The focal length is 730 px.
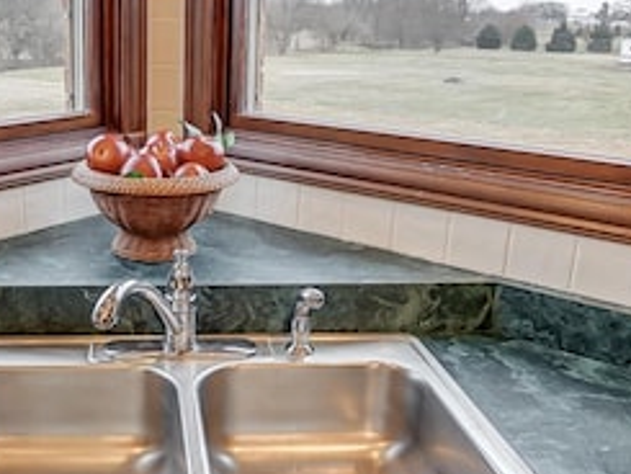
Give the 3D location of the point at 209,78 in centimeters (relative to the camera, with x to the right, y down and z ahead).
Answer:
(-24, -35, 161)

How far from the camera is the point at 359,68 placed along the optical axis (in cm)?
153

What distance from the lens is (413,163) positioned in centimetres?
145

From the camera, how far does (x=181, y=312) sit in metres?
1.18

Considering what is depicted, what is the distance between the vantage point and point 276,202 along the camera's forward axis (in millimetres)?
1598

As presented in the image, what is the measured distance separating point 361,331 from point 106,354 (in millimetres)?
453

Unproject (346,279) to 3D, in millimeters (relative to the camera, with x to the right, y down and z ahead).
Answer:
(42, 75, 1331)

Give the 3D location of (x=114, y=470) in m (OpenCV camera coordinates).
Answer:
(-0.33, 0.38, 1.14)

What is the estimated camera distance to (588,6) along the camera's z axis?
131 centimetres

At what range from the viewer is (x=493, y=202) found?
53.2 inches

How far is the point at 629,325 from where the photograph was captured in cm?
127

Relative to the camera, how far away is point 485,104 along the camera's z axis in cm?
143

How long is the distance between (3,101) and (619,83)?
113 centimetres

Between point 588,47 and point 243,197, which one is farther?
point 243,197

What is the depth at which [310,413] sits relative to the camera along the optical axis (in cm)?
125

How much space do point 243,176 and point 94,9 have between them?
0.49m

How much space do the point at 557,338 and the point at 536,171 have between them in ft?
0.94

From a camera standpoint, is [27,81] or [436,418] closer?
[436,418]

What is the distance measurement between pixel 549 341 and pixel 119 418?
74 cm

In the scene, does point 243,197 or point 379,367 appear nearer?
point 379,367

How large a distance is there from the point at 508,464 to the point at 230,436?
44cm
